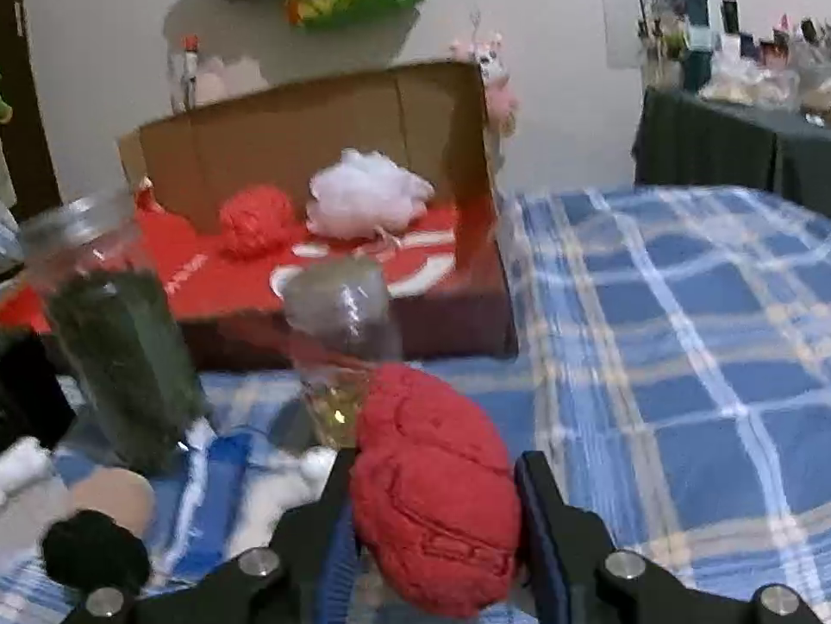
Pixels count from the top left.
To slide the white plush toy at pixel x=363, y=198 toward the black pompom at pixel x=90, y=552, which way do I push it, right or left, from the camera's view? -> left
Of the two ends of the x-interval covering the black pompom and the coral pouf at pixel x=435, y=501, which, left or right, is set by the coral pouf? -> right
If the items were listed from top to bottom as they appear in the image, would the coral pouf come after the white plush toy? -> yes
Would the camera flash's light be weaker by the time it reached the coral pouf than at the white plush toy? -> no
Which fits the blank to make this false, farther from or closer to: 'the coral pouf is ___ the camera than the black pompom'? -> farther from
